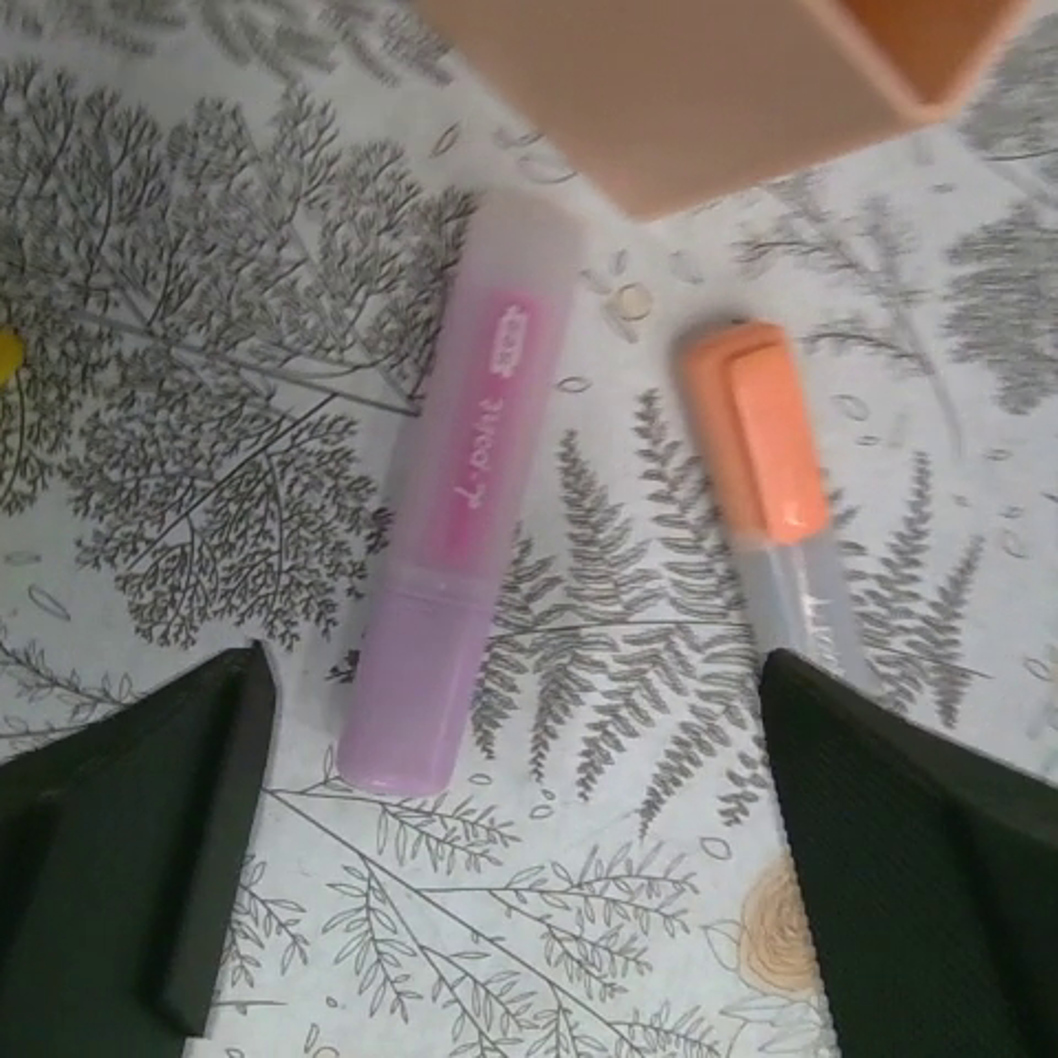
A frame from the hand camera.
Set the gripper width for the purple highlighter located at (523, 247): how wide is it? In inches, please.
around 0.9 in

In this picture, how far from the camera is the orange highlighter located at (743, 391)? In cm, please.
around 19.1 cm

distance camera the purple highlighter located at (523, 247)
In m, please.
around 0.181 m

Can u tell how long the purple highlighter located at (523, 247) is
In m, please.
around 0.118 m

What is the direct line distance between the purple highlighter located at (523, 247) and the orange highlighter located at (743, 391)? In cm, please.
around 5.2 cm

